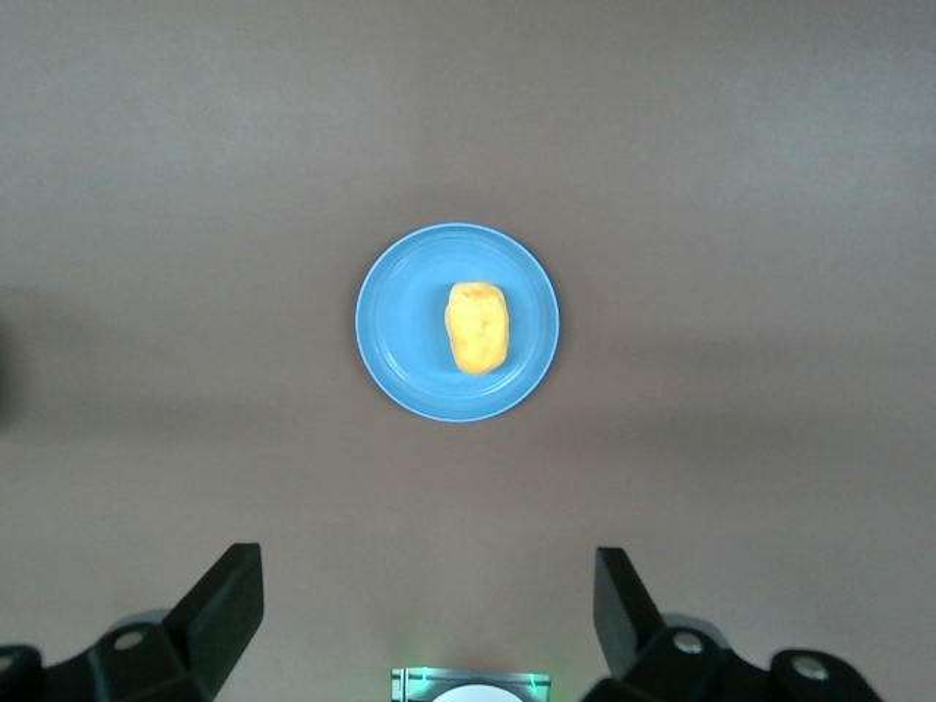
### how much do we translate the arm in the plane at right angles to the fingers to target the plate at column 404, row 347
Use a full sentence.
Lining up the fingers on the plate at column 404, row 347 means moving them 5 cm left and 2 cm up.

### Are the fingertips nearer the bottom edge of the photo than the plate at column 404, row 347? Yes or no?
Yes.

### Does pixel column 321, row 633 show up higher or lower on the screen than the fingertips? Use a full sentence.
In the photo, pixel column 321, row 633 appears lower than the fingertips.

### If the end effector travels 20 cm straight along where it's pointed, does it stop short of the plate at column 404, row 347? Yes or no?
Yes

